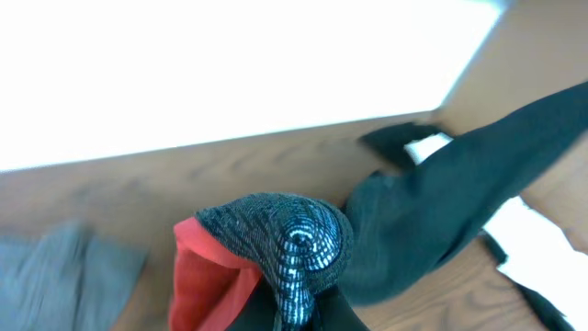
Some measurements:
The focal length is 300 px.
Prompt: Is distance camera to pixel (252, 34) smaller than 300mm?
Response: No.

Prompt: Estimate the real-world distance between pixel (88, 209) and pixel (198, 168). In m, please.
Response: Close to 0.216m.

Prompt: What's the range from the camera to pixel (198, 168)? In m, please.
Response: Its depth is about 0.660m.

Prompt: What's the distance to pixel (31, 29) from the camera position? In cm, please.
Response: I'd say 41.1cm.

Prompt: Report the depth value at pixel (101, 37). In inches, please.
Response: Depth: 17.9in.

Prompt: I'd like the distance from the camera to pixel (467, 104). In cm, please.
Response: Its depth is about 96.5cm.

